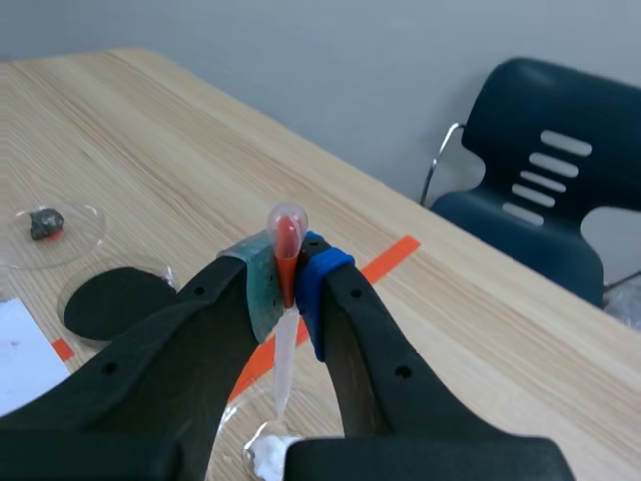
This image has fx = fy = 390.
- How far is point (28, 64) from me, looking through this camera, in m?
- 0.620 m
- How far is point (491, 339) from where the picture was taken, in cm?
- 35.2 cm
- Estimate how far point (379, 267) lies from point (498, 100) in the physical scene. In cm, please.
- 70.0 cm
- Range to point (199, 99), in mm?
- 623 mm
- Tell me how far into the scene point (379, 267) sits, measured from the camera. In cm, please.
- 39.9 cm
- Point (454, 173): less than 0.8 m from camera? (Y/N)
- N
